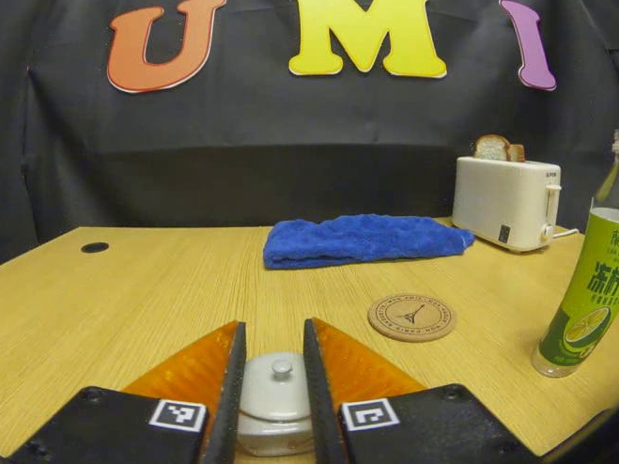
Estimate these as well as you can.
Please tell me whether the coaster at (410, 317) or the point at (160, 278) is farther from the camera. The point at (160, 278)
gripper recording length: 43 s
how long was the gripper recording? The gripper recording was 43 s long.
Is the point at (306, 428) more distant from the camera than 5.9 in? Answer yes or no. No
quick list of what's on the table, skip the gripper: toaster, towel, bottle, round coaster, lidded container
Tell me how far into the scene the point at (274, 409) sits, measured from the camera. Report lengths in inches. 3.6 in
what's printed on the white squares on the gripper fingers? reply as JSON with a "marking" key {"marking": "black and white square tag pattern"}
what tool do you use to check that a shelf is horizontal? a spirit level
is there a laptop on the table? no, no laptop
